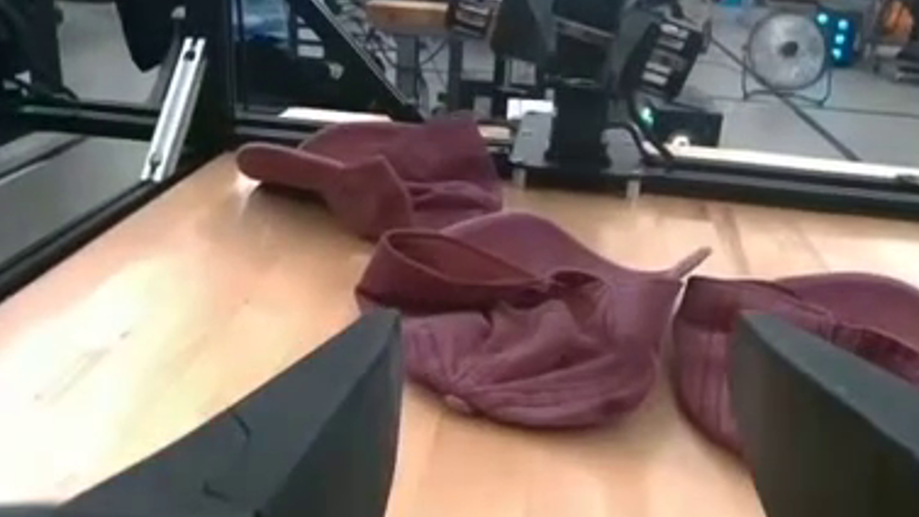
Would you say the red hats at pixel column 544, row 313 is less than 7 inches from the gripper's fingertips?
no
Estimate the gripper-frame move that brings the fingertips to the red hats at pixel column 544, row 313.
1.1 inches to the right; 6.2 inches down; 12.9 inches forward
